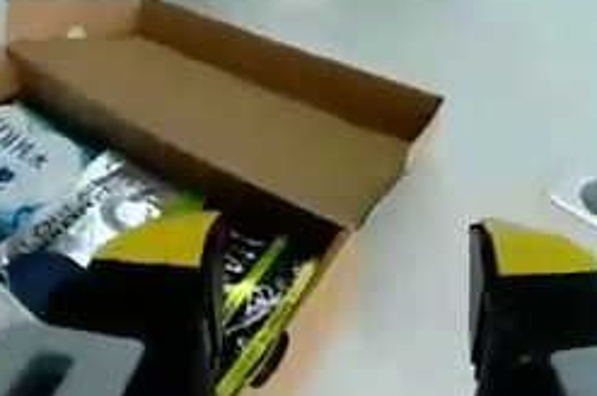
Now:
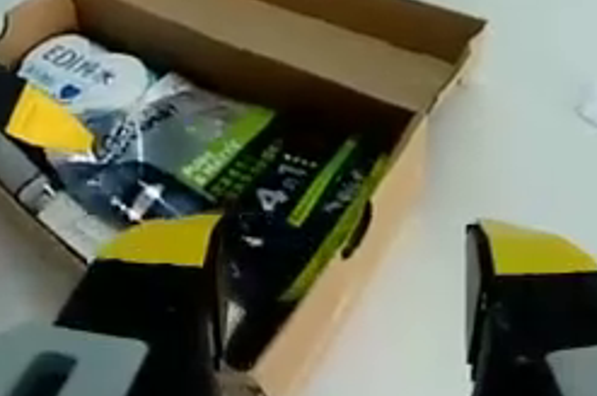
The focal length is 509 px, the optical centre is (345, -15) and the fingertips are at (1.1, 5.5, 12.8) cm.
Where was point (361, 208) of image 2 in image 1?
[279, 330]
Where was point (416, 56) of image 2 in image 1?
[368, 135]
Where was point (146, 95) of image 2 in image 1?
[78, 181]
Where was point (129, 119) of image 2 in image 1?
[61, 206]
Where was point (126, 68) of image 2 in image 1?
[59, 154]
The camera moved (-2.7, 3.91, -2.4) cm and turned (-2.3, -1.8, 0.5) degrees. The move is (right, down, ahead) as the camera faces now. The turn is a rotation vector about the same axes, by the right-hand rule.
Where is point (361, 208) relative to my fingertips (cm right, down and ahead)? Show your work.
Match in image 1: (279, 330)
Lens distortion: too large to triangulate
Estimated depth ≈ 19.6 cm
Right of the camera ≈ 0.7 cm
Down from the camera ≈ 9.3 cm
Offset = (right, down, depth) - fingertips = (0.7, 9.3, 19.6) - (1.1, 5.5, 12.8) = (-0.4, 3.8, 6.8) cm
Between the fingers? no
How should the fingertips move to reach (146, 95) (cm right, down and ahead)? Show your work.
Match in image 1: (78, 181)
Lens distortion: too large to triangulate
Estimated depth ≈ 29.1 cm
Right of the camera ≈ -12.2 cm
Down from the camera ≈ 6.8 cm
Offset = (right, down, depth) - fingertips = (-12.2, 6.8, 29.1) - (1.1, 5.5, 12.8) = (-13.3, 1.3, 16.3) cm
Between the fingers? no
